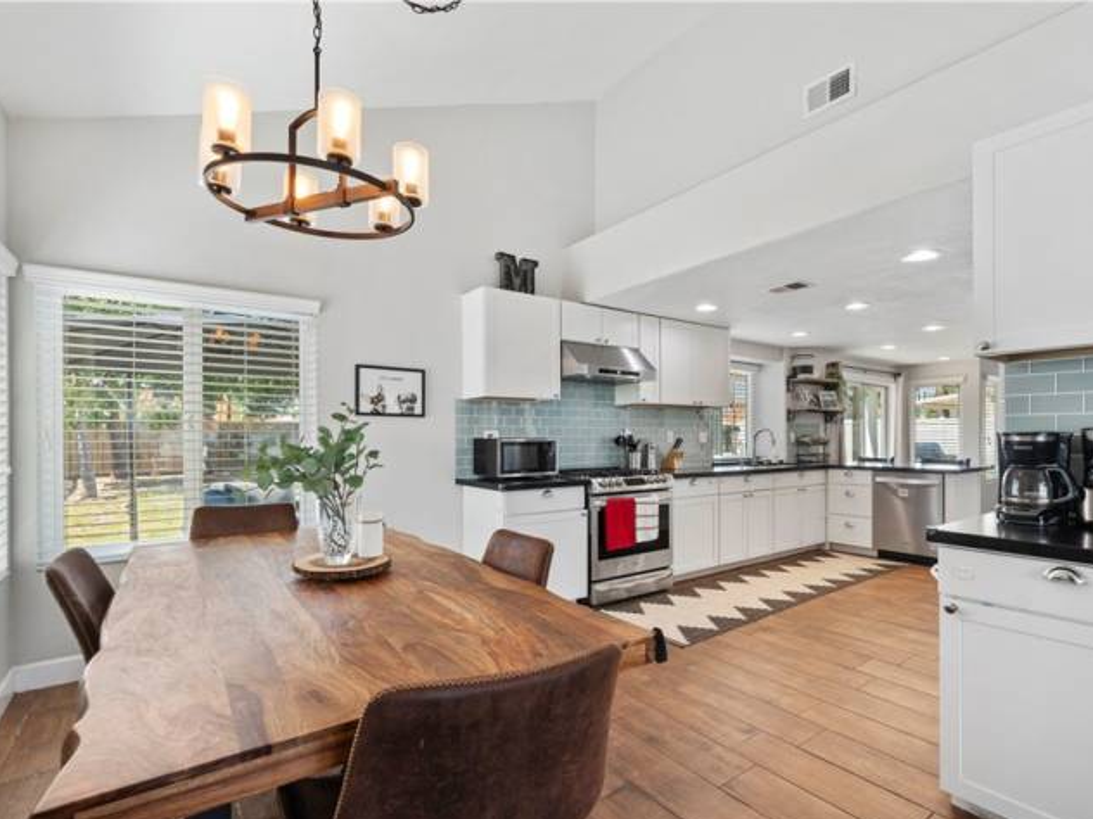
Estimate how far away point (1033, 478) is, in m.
1.978
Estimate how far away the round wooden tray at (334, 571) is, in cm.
176.9
